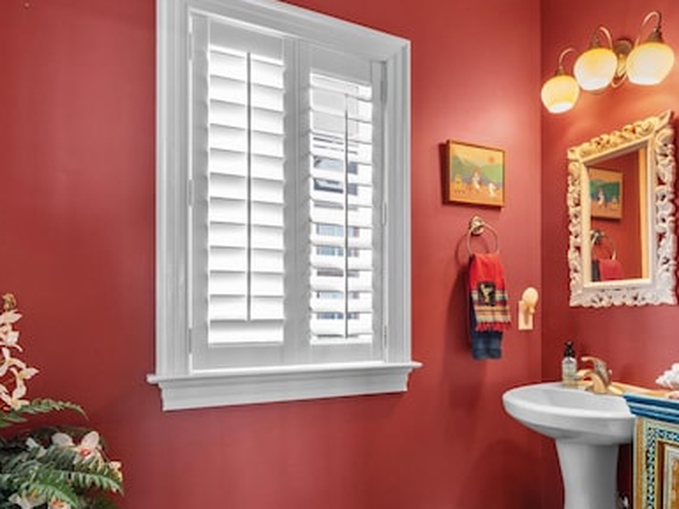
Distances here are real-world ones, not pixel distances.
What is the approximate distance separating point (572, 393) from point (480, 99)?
1283 millimetres

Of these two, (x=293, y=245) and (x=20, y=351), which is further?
(x=293, y=245)

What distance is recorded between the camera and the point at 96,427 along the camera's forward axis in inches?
59.7

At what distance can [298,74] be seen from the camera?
1.89 meters

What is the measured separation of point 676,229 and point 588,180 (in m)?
0.43

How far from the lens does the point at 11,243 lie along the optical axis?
1.51 m

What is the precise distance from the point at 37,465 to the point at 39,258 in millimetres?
627

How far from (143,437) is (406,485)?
3.24ft

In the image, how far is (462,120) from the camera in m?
2.16

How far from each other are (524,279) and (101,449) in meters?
1.75

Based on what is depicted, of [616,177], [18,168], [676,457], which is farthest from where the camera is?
[616,177]

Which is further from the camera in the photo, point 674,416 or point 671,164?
point 671,164

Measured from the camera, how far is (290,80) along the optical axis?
6.16ft

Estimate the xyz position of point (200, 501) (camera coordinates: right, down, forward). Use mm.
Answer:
(-449, 807, 1599)

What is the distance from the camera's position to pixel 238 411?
5.51 feet

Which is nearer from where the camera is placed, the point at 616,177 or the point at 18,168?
the point at 18,168

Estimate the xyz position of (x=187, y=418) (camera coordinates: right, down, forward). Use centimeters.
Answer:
(-48, 53, 162)

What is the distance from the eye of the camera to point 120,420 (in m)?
1.54

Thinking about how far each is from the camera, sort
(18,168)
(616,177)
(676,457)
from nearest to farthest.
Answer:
1. (676,457)
2. (18,168)
3. (616,177)

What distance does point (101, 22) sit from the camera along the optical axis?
66.0 inches

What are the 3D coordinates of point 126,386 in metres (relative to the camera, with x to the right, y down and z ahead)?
(-0.64, 0.41, 1.56)

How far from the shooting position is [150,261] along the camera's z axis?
1.64 meters

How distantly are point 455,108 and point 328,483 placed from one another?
1580mm
